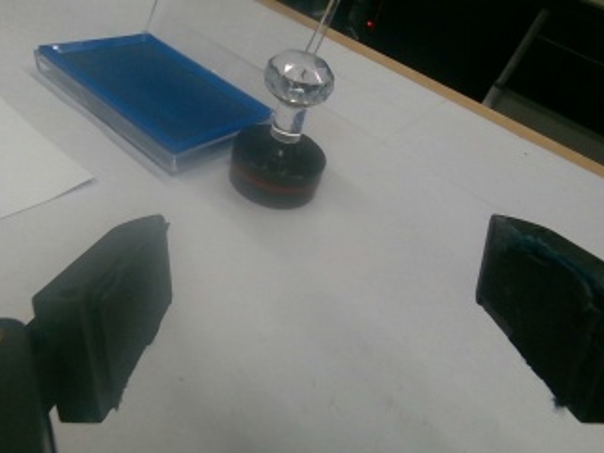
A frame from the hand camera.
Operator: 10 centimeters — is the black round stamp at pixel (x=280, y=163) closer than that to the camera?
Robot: no
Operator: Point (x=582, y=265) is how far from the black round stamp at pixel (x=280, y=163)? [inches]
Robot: 6.3 inches
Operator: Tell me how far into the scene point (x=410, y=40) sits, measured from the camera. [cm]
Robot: 188.4 centimeters
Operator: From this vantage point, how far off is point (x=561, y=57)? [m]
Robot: 1.419 meters
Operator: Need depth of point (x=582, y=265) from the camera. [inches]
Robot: 2.9 inches
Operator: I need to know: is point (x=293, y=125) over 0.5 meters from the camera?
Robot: no
